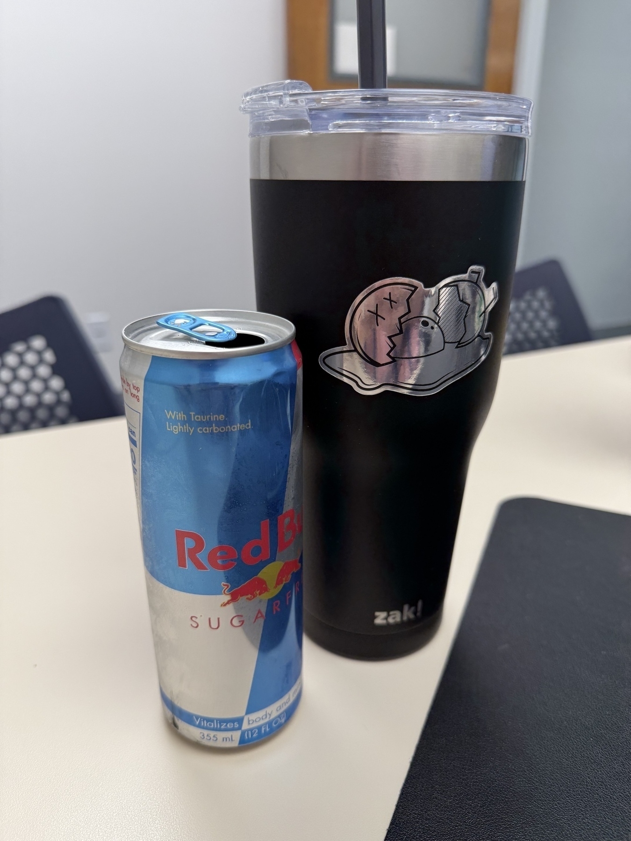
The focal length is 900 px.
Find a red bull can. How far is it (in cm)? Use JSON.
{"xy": [218, 515], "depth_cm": 30.0}
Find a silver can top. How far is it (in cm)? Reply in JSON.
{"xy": [205, 346], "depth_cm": 30.1}
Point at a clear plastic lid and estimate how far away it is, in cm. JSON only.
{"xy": [382, 111], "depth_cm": 29.8}
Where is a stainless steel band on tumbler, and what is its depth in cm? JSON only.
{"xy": [389, 156], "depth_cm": 29.7}
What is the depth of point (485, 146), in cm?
30.2
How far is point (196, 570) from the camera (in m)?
0.307
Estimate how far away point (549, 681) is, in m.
0.365
